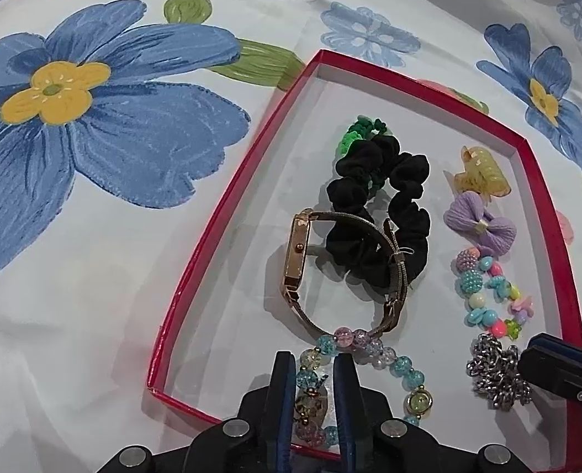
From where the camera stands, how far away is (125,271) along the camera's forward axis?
134 mm

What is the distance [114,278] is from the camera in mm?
130

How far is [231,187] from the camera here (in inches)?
5.92

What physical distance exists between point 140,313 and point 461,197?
0.198 m

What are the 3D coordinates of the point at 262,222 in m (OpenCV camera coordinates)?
(-0.014, -0.007, 0.173)

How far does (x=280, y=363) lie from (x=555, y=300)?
7.51 inches

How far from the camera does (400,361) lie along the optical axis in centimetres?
14.2

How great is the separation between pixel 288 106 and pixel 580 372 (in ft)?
0.743

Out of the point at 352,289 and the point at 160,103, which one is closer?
the point at 352,289

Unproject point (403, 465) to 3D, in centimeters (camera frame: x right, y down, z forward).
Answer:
(2.4, 4.9, 5.8)

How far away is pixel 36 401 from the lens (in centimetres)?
9.2

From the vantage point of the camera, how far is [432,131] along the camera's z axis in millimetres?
269

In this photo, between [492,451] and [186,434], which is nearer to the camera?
[492,451]

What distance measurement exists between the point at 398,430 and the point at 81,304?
12.5 centimetres

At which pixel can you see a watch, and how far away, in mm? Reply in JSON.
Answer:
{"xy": [296, 256], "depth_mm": 139}

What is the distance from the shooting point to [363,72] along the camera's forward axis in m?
0.272

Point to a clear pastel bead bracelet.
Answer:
(384,352)

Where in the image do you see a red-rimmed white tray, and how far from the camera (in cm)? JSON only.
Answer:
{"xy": [218, 222], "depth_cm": 14.4}

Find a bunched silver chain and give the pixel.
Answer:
(495, 372)

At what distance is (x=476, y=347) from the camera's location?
153 millimetres

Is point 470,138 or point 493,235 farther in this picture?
point 470,138
